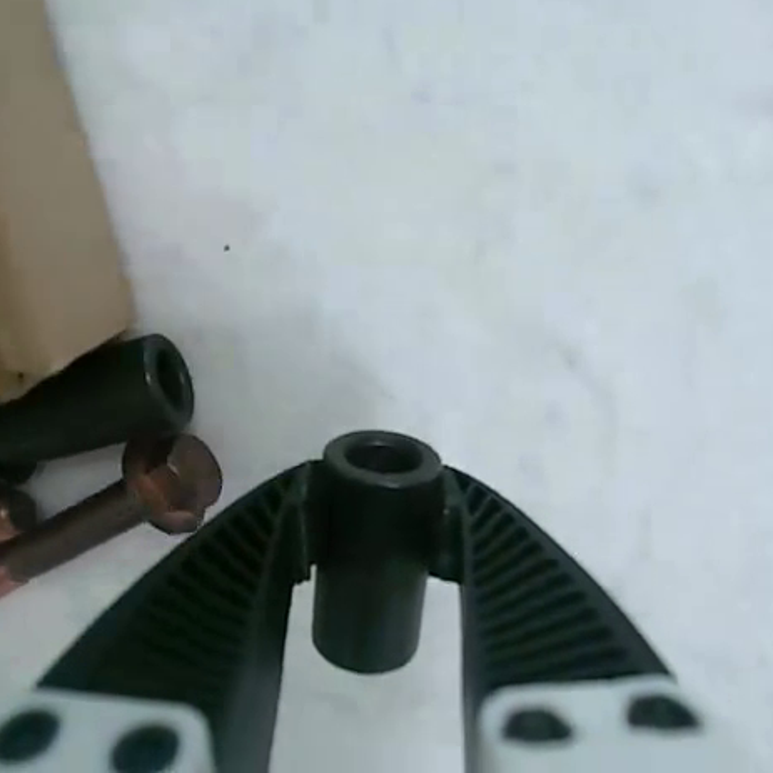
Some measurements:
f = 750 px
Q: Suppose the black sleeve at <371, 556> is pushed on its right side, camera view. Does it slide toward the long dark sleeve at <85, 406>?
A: yes
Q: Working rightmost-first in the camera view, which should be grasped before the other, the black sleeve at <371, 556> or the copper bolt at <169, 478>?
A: the black sleeve
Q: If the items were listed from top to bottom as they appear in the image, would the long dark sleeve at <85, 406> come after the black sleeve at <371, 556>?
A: no
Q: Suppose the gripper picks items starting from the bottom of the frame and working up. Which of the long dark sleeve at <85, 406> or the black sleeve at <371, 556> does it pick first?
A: the black sleeve
